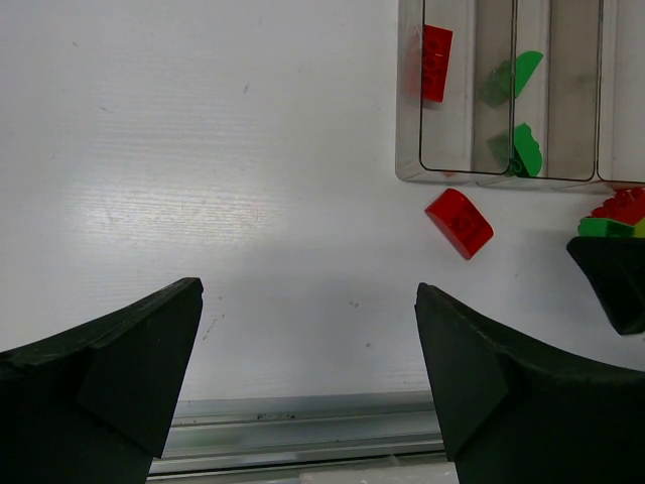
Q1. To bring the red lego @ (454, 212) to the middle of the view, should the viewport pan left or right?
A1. Right.

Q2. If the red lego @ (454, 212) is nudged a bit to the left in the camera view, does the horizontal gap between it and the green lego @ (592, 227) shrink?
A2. No.

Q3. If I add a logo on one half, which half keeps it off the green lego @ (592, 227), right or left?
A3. Left.

